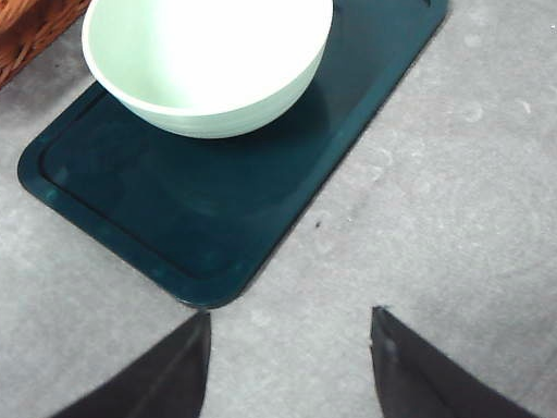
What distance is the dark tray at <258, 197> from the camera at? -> 27.7 cm
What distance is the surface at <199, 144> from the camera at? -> 29.7 cm
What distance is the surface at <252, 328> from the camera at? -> 24.9 cm
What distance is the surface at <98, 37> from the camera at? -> 27.1 cm
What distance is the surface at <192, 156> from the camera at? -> 29.4 cm
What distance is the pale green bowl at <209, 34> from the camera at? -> 31.7 cm
